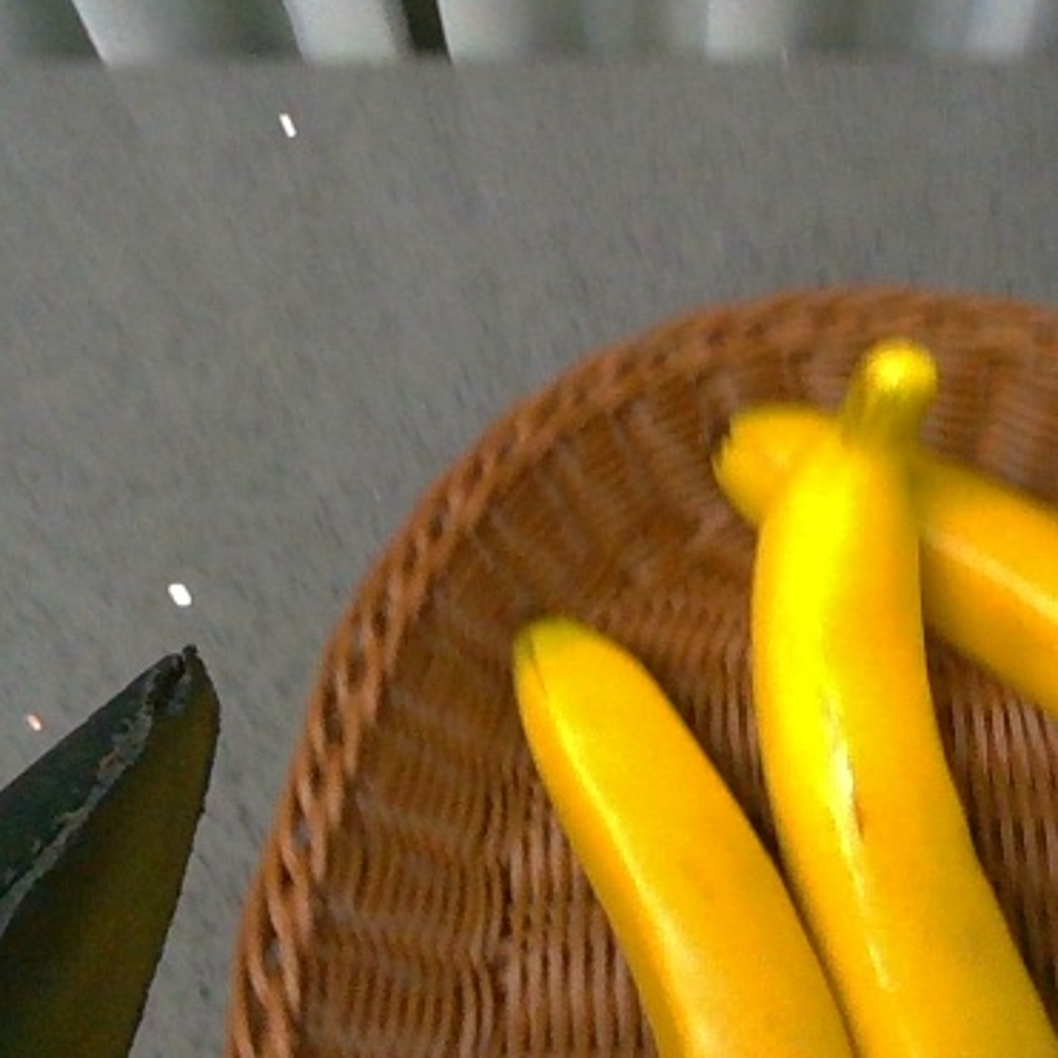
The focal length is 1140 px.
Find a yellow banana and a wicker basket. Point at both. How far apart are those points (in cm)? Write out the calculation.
Yellow banana: at (694, 894), depth ≈ 23.7 cm
Wicker basket: at (426, 948), depth ≈ 25.2 cm
Offset across the image ≈ 6.1 cm
Depth offset = 25.2 - 23.7 = 1.5 cm
Distance = √(offset across the image² + depth offset²) = √(6.1² + 1.5²) = 6.3 cm
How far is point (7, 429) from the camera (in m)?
0.398
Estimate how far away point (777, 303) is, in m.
0.303
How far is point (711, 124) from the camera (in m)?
0.459
